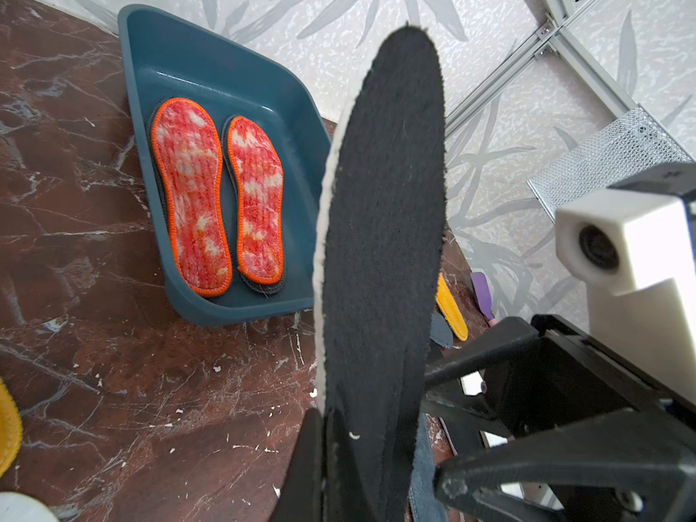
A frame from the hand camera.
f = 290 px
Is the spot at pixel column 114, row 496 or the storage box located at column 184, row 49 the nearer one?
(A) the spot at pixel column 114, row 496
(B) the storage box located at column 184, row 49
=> A
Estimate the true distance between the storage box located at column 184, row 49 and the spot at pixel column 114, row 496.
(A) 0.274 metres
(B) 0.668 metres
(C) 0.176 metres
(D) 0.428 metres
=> D
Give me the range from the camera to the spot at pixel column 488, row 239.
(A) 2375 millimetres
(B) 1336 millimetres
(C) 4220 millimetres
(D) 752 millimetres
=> D
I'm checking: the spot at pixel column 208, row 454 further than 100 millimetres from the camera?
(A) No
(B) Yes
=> B
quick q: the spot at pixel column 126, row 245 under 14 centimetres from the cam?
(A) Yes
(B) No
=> B
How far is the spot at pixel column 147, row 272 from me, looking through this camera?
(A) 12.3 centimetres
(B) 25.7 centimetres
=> B
